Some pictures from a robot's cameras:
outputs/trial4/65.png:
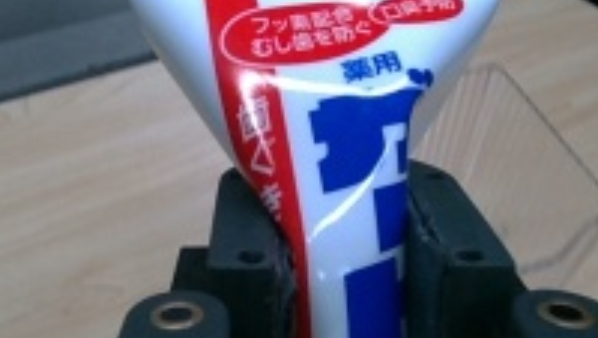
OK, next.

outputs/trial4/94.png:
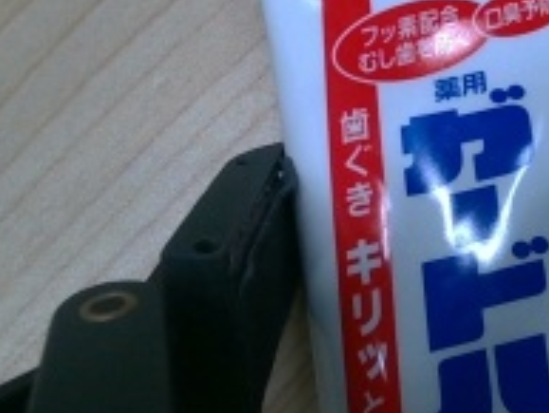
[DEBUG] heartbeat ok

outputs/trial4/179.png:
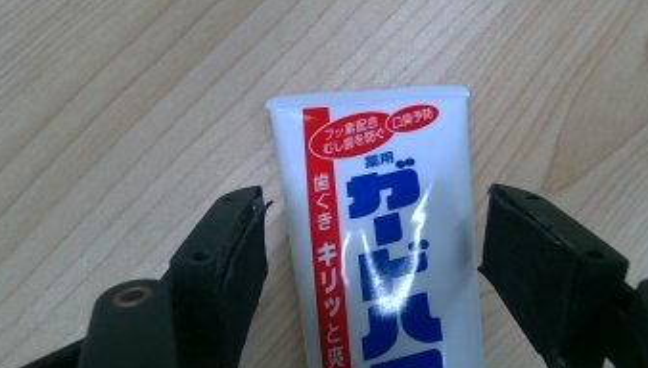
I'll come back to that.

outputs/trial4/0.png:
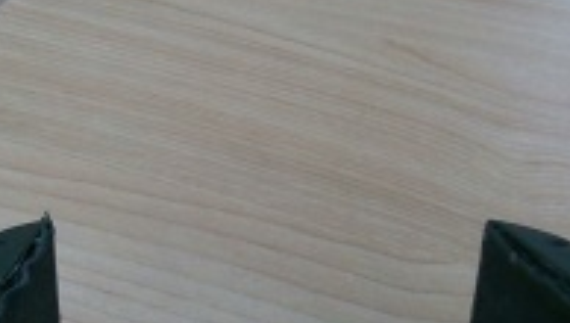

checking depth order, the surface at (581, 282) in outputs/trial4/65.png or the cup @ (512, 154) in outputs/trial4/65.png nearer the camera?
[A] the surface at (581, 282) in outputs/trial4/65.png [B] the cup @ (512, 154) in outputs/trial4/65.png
[B]
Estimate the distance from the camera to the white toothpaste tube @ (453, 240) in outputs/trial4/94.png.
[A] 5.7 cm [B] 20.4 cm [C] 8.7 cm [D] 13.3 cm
[C]
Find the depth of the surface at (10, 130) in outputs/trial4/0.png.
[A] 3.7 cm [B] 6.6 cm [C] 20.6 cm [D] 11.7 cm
[C]
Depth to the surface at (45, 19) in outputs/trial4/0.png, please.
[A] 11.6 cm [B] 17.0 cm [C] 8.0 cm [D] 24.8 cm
[D]
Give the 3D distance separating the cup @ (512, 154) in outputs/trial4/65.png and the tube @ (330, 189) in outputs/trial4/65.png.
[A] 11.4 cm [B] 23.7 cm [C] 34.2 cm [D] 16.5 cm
[B]
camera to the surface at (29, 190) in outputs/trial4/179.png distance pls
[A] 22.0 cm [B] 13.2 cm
[B]
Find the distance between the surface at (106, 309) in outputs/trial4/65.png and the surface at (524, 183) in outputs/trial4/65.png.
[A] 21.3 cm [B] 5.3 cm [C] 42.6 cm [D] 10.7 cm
[A]
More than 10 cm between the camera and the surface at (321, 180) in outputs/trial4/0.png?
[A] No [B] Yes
[B]
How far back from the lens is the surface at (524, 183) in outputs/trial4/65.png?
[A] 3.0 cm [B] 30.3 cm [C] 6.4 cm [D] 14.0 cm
[B]
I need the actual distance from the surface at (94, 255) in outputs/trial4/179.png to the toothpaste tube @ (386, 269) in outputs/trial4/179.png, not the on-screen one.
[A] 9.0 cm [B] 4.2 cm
[A]
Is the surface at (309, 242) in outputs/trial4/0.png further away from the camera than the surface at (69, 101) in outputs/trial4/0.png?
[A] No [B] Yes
[A]
